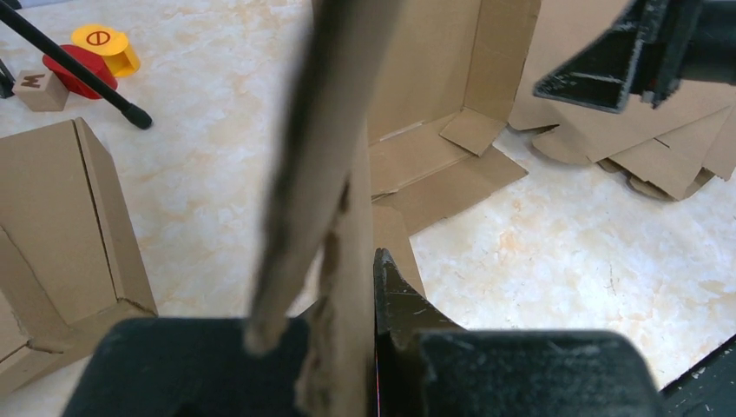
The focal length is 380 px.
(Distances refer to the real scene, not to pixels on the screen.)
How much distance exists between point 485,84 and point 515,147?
8.4cm

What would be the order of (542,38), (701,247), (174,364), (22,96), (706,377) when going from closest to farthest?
(174,364)
(706,377)
(22,96)
(701,247)
(542,38)

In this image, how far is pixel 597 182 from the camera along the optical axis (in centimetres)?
43.3

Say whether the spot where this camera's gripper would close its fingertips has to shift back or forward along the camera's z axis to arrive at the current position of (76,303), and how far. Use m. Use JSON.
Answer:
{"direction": "forward", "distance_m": 0.107}

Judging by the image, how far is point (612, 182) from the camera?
1.429 ft

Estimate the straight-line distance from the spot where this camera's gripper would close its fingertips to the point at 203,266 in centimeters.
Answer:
24.8

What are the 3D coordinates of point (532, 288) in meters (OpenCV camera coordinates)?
(0.154, 0.078, 0.363)

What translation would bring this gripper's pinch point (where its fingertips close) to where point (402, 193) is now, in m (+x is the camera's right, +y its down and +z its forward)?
(0.030, -0.036, 0.249)

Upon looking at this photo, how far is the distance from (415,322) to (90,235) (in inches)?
11.80

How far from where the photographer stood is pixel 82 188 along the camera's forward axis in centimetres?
29.7

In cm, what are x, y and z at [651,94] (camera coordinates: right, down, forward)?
(21.8, -9.0, 29.2)

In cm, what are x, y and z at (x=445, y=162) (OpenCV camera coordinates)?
(8.1, -5.2, 42.3)

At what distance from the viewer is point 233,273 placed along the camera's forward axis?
0.340m

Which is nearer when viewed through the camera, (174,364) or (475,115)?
(174,364)

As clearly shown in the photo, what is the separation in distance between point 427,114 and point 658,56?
0.217 meters

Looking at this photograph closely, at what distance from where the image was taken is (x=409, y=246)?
35.3 cm

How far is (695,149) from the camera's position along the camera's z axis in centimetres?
44.7

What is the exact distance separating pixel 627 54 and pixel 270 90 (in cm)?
35.8

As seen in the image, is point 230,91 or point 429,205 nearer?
point 429,205

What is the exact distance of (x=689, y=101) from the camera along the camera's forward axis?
48.5 cm

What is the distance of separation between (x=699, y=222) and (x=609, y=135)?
13.8 cm

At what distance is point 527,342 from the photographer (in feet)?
0.107

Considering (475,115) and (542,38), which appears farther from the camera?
(542,38)

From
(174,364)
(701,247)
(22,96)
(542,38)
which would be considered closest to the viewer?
(174,364)

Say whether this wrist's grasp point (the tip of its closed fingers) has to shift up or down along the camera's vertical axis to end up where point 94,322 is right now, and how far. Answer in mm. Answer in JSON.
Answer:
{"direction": "down", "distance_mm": 61}

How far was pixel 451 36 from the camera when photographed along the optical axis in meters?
0.368

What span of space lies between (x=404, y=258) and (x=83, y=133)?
302 millimetres
